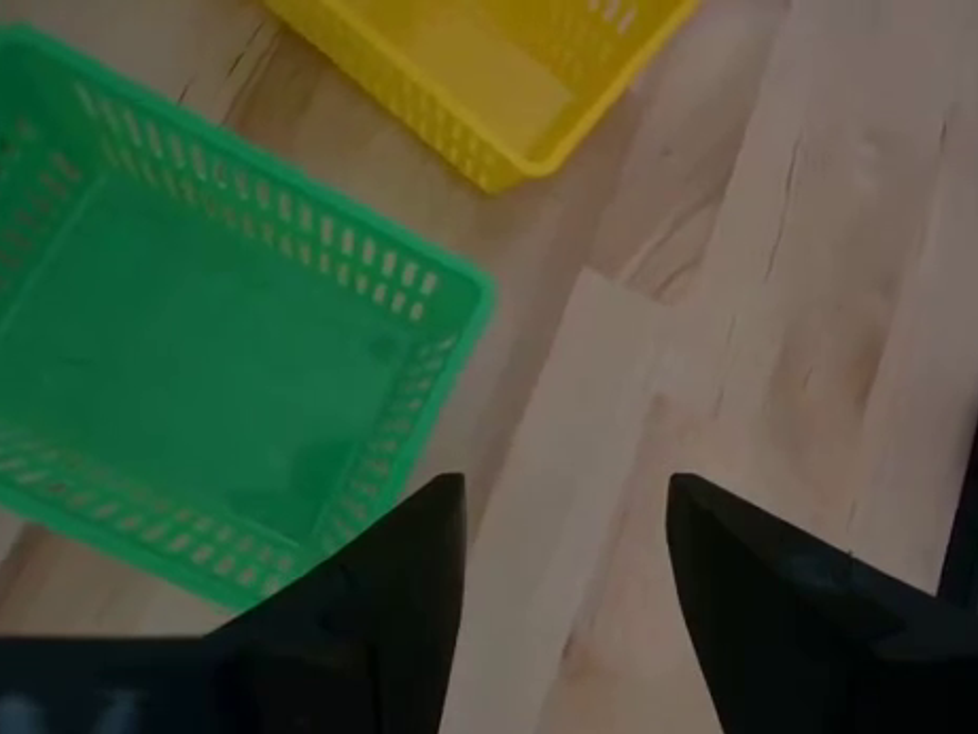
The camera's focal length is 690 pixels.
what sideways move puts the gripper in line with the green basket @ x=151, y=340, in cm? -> About 12.9cm left, I think.
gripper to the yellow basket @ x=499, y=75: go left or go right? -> Looks like left.
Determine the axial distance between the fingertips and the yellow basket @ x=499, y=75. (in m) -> 0.197m.
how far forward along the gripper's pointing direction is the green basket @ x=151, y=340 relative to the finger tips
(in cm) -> Approximately 11.9cm.
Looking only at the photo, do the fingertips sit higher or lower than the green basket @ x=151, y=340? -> In the photo, the fingertips appear lower than the green basket @ x=151, y=340.
